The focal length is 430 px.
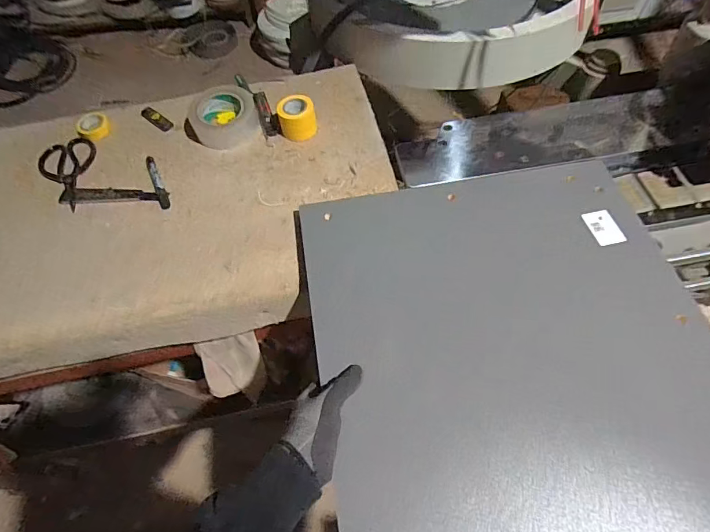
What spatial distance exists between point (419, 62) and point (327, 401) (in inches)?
32.81

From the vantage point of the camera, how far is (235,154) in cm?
78.4

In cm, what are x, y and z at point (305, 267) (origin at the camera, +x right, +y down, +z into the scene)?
(-7.1, 0.2, 62.1)

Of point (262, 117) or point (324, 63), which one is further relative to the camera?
point (324, 63)

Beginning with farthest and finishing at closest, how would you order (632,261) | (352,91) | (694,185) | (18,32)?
(18,32), (352,91), (694,185), (632,261)

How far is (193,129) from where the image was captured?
80.5 centimetres

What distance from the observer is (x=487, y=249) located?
26.54 inches

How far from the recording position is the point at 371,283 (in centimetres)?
64.5

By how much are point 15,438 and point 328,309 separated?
3.825ft

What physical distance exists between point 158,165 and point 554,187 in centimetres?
66.9

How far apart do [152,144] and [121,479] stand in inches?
44.04

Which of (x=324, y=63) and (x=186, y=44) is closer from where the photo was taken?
(x=324, y=63)

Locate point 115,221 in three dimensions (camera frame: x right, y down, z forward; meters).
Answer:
(-0.397, -0.075, 0.717)

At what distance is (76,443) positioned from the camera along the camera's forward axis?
1.300m

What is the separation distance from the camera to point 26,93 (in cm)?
221.4

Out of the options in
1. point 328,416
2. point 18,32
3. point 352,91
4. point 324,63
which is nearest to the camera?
point 328,416

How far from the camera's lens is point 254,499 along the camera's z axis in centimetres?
41.7

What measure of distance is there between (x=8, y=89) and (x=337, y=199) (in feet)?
7.761

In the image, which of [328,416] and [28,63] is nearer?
[328,416]

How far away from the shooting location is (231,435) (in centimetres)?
135.4

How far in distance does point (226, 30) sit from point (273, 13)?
1.189 feet

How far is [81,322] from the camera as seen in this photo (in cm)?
63.6

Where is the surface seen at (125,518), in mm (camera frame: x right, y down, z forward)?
(-732, 808, 1382)
